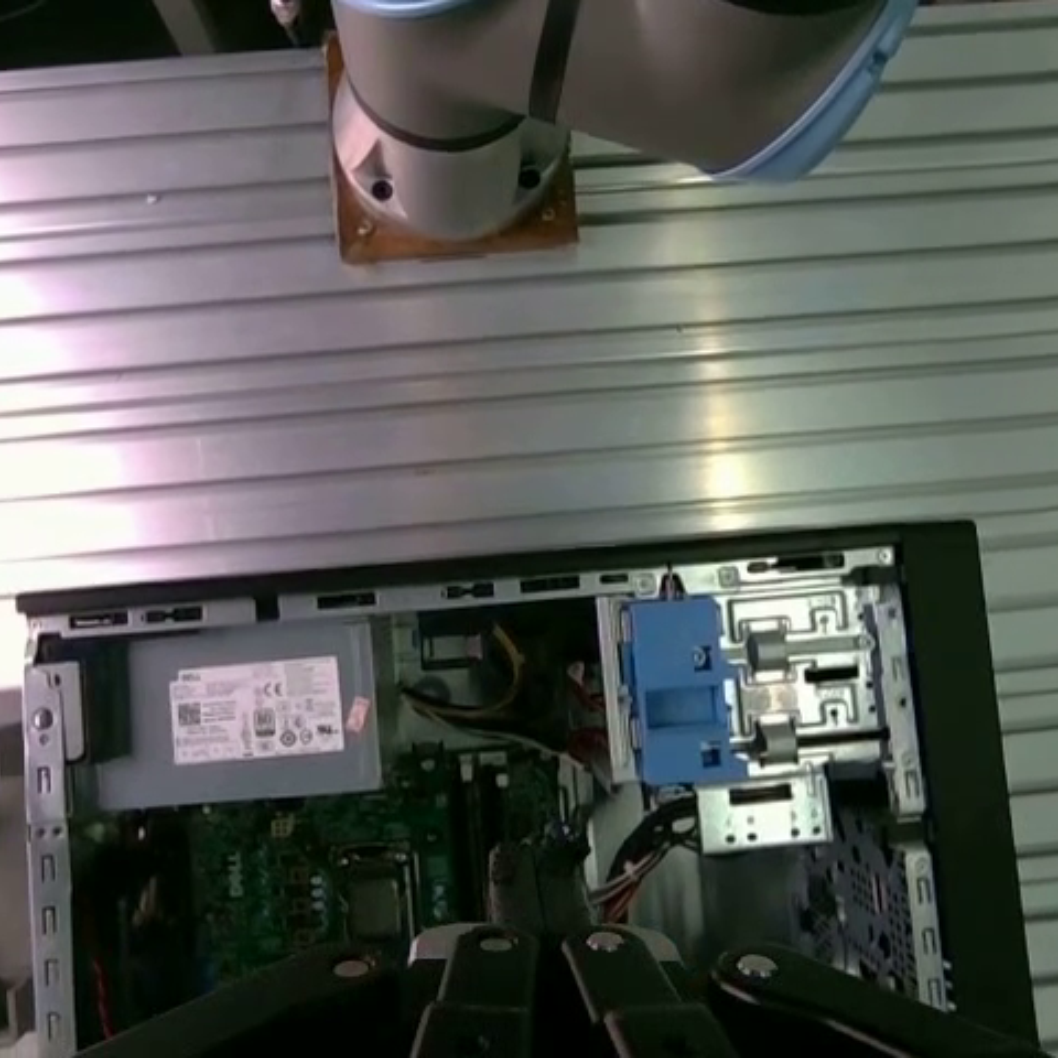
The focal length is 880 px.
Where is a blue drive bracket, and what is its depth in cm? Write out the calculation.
Position in the image: (675, 671)
Edge pixels: (669, 600), (692, 783)
Apparent size = √((692 − 669)² + (783 − 600)²) = 184 px
Real size ≈ 8.2 cm
Depth = focal length × real size / apparent size = 880 × 8.2 / 184 = 39.2 cm
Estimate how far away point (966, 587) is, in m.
0.40
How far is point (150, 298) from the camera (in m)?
0.58
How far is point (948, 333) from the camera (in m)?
0.58
